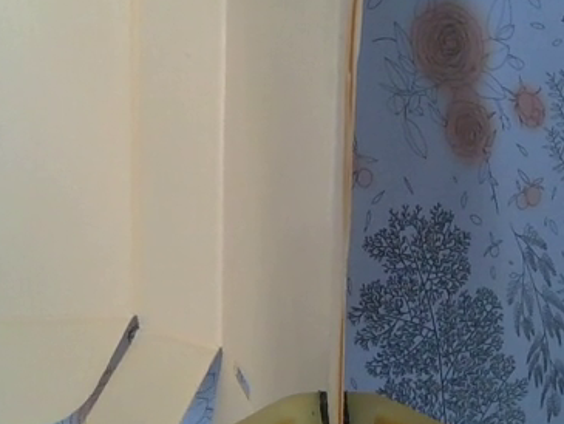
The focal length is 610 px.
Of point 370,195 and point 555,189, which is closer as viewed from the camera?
point 370,195

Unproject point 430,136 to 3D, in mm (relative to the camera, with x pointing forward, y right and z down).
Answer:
(284, 71, -36)

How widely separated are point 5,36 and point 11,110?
25 mm

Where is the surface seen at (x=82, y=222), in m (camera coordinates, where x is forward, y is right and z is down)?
(0.225, -0.072, 0.004)

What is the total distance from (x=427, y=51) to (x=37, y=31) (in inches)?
6.62

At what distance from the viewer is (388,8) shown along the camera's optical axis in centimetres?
27.2

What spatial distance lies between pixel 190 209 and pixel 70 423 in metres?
0.107

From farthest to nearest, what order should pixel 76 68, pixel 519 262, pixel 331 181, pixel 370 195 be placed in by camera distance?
pixel 519 262 > pixel 370 195 > pixel 76 68 > pixel 331 181

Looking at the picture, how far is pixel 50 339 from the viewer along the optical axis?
22.4 cm

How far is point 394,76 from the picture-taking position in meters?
0.276

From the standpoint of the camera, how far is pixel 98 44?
218 millimetres

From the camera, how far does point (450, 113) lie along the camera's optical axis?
0.287 m

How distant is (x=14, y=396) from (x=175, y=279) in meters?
0.073

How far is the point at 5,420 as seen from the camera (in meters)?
0.222

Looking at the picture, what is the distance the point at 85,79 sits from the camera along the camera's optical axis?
0.219m

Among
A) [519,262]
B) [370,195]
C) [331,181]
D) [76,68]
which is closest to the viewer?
[331,181]

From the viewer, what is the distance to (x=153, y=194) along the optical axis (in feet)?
0.711

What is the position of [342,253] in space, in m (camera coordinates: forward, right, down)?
(0.090, 0.009, 0.006)

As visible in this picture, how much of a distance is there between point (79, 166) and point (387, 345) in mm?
159

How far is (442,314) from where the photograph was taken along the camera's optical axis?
0.961ft

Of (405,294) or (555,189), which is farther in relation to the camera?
(555,189)

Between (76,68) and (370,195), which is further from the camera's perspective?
(370,195)

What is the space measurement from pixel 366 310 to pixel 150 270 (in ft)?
0.351
